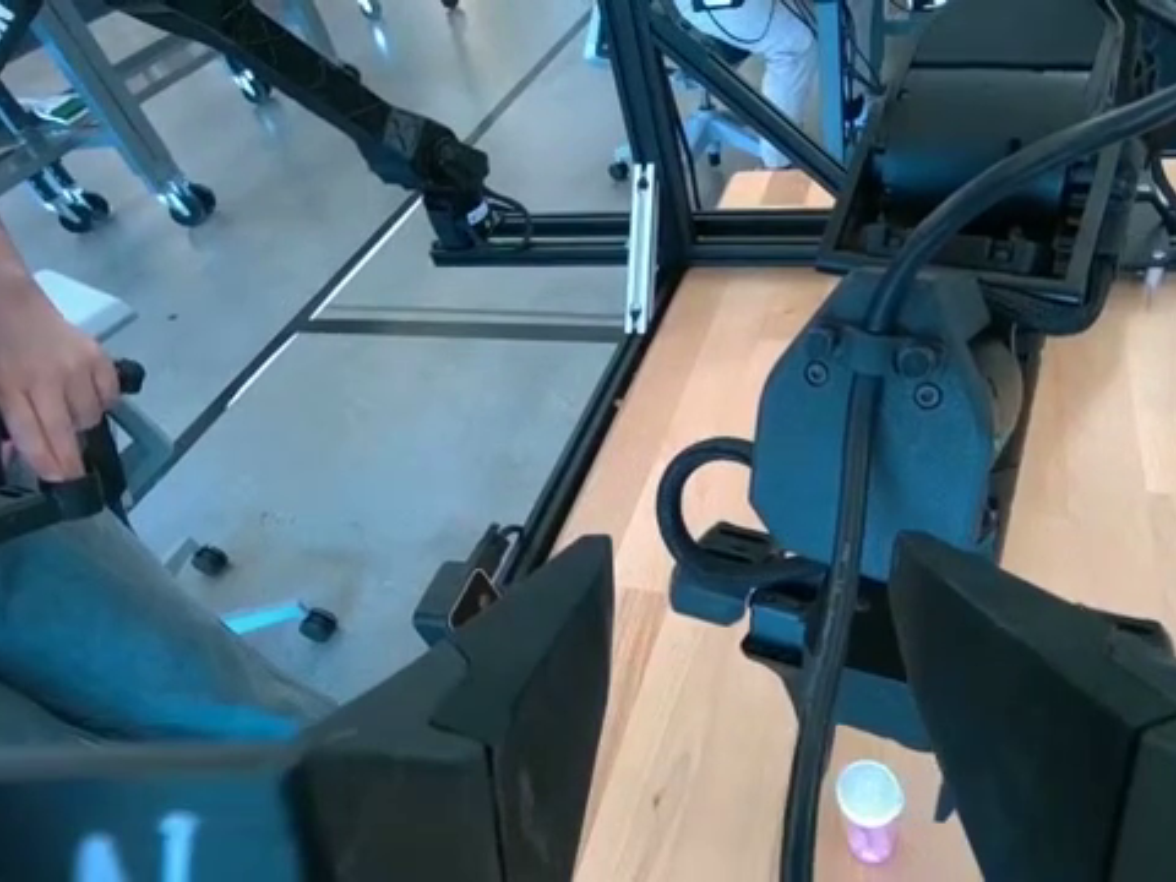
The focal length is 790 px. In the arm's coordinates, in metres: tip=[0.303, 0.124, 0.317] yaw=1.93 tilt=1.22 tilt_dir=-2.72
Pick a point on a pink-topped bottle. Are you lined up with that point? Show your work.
Pink-topped bottle: at (868, 787)
Going straight down, the gripper lands: below the picture
Offset right in the picture ≈ 0.019 m
Offset up in the picture ≈ 0.088 m
Picture right, in the arm's axes = (cos(yaw), sin(yaw)) = (cos(1.93), sin(1.93)) = (-0.352, 0.936)
Picture up, in the arm's axes = (-sin(yaw), cos(yaw)) = (-0.936, -0.352)
Move = offset right × picture right + offset up × picture up = 0.019 × (-0.352, 0.936) + 0.088 × (-0.936, -0.352) = (-0.089, -0.013) m
Goal = tip + move = (0.303, 0.124) + (-0.089, -0.013) = (0.214, 0.111) m
Length of the move = √((-0.089)² + (-0.013)²) = 0.090 m
Lined up (within 0.02 m)? 0.090 ≥ 0.02, so no
